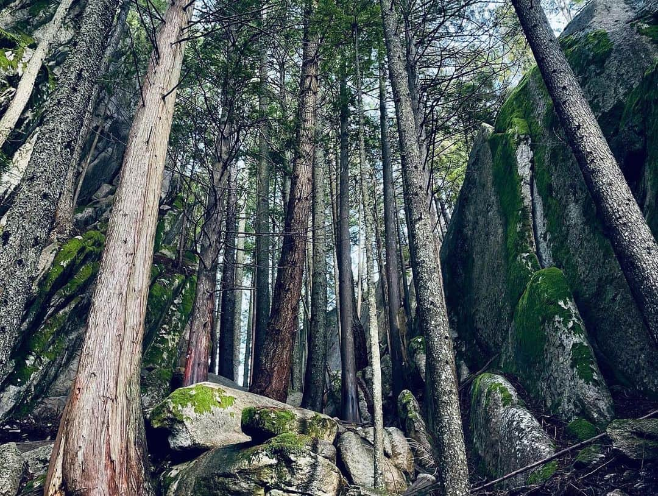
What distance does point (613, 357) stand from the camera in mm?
5477

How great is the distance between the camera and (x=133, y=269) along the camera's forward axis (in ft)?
17.0

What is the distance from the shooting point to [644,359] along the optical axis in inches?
200

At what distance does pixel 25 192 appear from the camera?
20.7 feet

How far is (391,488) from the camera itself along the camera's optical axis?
6406mm

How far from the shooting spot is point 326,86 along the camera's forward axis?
13.1 meters

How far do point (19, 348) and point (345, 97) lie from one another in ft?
32.7

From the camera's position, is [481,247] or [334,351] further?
[334,351]

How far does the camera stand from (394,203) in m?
13.2

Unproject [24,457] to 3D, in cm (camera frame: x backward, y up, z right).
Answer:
(-554, -283, -410)

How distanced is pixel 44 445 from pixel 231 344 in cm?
749

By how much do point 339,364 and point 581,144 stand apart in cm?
2533

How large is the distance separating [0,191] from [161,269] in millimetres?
4562

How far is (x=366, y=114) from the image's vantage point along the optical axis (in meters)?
12.9

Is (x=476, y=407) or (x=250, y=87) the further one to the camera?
(x=250, y=87)

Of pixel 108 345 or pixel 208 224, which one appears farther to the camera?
pixel 208 224

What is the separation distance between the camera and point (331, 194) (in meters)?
15.2

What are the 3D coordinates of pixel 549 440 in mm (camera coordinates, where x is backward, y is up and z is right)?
(-4840, -2273, 2596)

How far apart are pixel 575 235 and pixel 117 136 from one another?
1556 cm

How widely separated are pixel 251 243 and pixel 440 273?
19.7 meters

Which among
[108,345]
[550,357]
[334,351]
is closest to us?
[108,345]

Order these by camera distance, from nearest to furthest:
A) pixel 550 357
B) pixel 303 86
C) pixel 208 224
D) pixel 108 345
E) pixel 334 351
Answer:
pixel 108 345 → pixel 550 357 → pixel 208 224 → pixel 303 86 → pixel 334 351

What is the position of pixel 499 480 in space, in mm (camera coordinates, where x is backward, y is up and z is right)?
(-4574, -2589, 1904)
